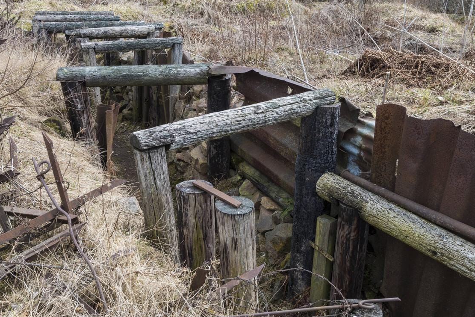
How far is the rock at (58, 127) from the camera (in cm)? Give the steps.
Edges: (46, 118), (71, 134)
True size ≈ 40.0 cm
Size in the image = √((71 − 46)² + (134 − 118)²) = 30 px
Focal length ≈ 430 px
Depth = focal length × true size ÷ size in the image = 430 × 40.0 ÷ 30 = 573.3 cm
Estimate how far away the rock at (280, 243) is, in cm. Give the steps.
Edges: (279, 223), (275, 264)
True size ≈ 38.6 cm
Size in the image = √((279 − 275)² + (264 − 223)²) = 41 px
Depth = focal length × true size ÷ size in the image = 430 × 38.6 ÷ 41 = 404.8 cm
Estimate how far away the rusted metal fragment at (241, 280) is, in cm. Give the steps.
Edges: (217, 291), (264, 267)
True size ≈ 29.9 cm
Size in the image = √((264 − 217)² + (291 − 267)²) = 53 px
Depth = focal length × true size ÷ size in the image = 430 × 29.9 ÷ 53 = 242.6 cm
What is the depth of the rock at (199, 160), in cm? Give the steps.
Edges: (197, 145), (203, 173)
True size ≈ 35.3 cm
Size in the image = √((203 − 197)² + (173 − 145)²) = 29 px
Depth = focal length × true size ÷ size in the image = 430 × 35.3 ÷ 29 = 523.4 cm
